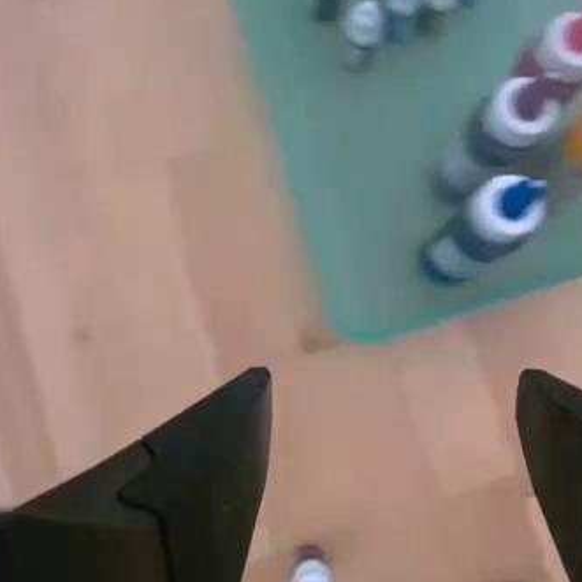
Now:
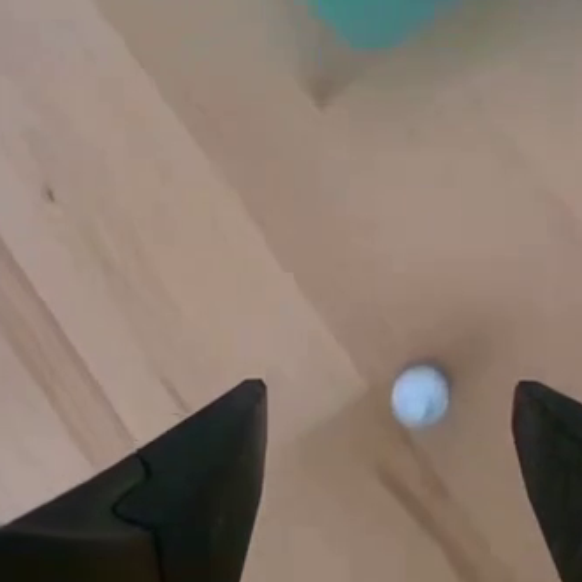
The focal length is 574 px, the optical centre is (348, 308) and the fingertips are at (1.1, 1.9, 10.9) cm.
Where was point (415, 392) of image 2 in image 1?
out of view
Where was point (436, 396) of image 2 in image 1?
out of view
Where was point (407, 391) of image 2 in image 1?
[306, 579]
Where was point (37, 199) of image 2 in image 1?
[72, 339]
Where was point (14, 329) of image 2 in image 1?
[7, 429]
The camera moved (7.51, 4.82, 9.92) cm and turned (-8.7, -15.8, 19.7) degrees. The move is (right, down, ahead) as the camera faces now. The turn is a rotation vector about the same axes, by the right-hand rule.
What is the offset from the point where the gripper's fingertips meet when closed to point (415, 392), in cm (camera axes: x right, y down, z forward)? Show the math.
Same point in image 1: out of view, so can't triangulate
Depth ≈ 17.8 cm
Right of the camera = (x - centre x) * depth / focal length = (415 - 348) * 17.8 / 574 = 2.1 cm
Down from the camera = (y - centre y) * depth / focal length = (392 - 308) * 17.8 / 574 = 2.6 cm
From the fingertips = (right, down, depth) - fingertips = (2.1, 2.6, 17.8) - (1.1, 1.9, 10.9) = (1.0, 0.7, 6.9) cm
Between the fingers? no
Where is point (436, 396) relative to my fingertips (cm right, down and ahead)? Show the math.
Same point in image 1: out of view, so can't triangulate
Depth ≈ 17.9 cm
Right of the camera = (x - centre x) * depth / focal length = (436 - 348) * 17.9 / 574 = 2.7 cm
Down from the camera = (y - centre y) * depth / focal length = (396 - 308) * 17.9 / 574 = 2.7 cm
From the fingertips = (right, down, depth) - fingertips = (2.7, 2.7, 17.9) - (1.1, 1.9, 10.9) = (1.6, 0.8, 7.0) cm
Between the fingers? no
